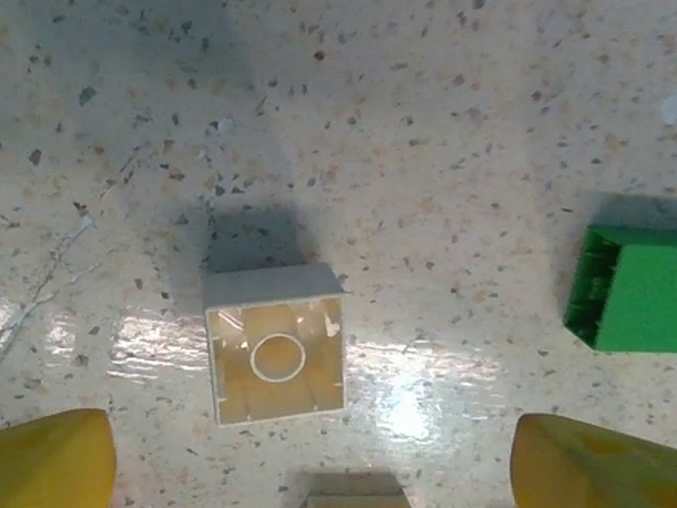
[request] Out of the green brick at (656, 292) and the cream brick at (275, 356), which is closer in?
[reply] The cream brick, I think.
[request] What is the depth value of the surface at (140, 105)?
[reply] I'd say 13.4cm.
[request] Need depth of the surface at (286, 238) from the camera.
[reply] About 15.2cm.
